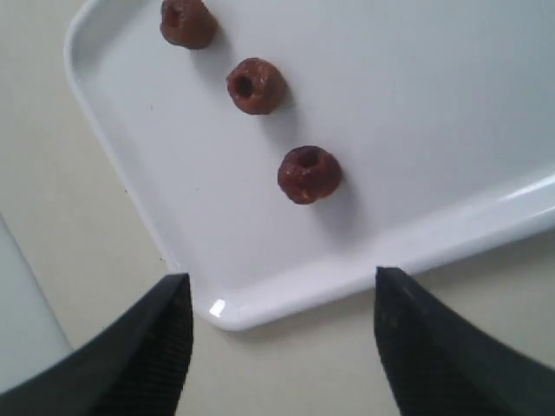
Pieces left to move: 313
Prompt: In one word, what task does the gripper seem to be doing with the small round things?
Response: Picking

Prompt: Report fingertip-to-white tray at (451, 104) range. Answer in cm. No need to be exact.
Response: roughly 10 cm

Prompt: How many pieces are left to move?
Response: 313 pieces

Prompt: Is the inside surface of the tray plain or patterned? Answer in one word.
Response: Plain

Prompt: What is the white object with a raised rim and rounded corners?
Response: It is a white tray.

